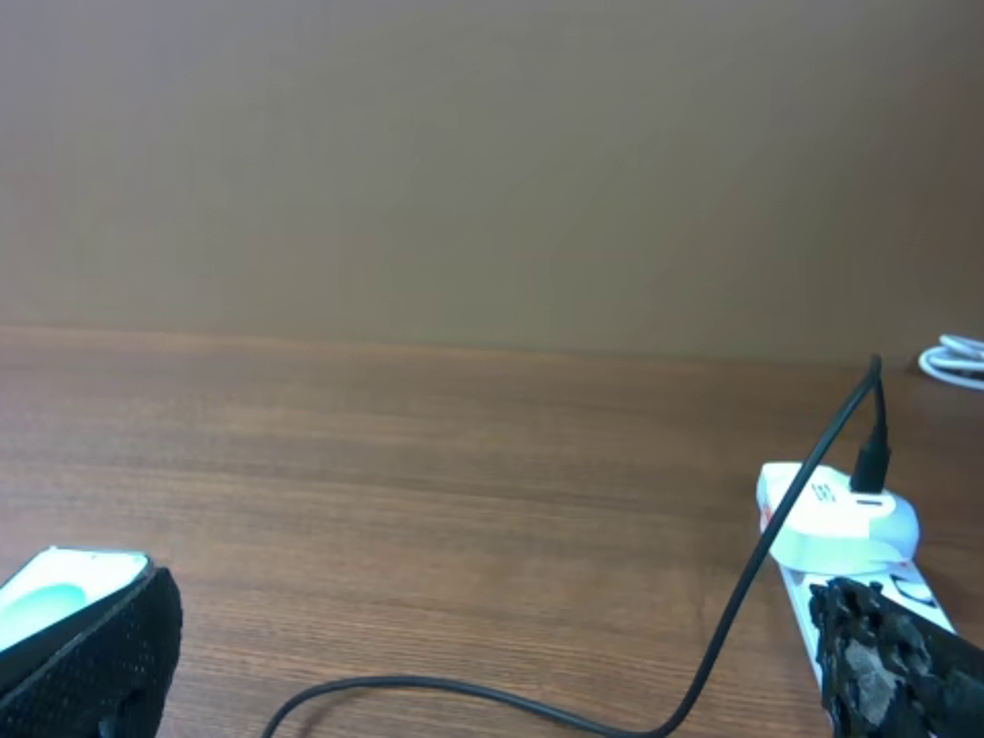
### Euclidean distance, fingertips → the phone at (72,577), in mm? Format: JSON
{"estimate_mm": 352}

